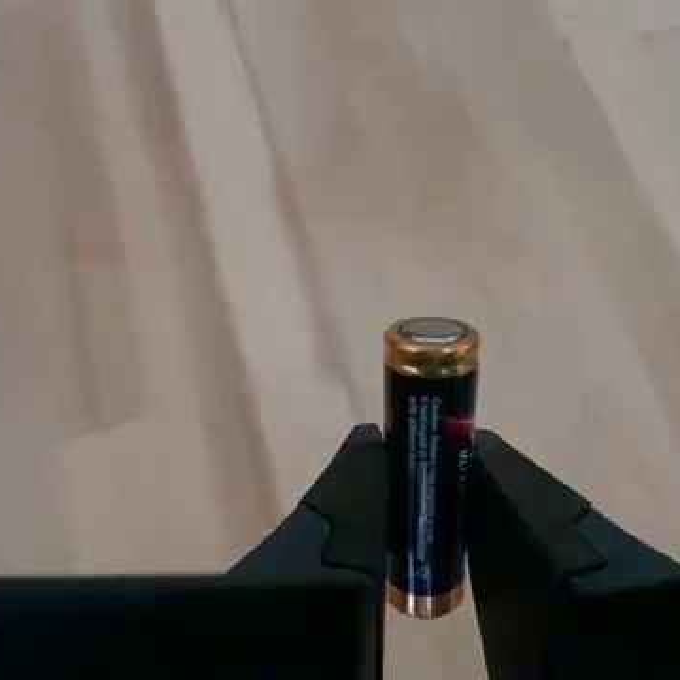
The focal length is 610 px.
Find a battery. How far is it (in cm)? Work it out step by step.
Location: (431, 346)
Endpoints: (432, 318), (432, 616)
Apparent size = 616 - 318 = 298 px
Real size ≈ 4.5 cm
Distance from the camera = focal length * real size / apparent size = 610 * 4.5 / 298 = 9.2 cm
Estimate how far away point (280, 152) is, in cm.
33.8
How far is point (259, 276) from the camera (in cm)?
31.1
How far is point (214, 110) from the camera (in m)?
0.346
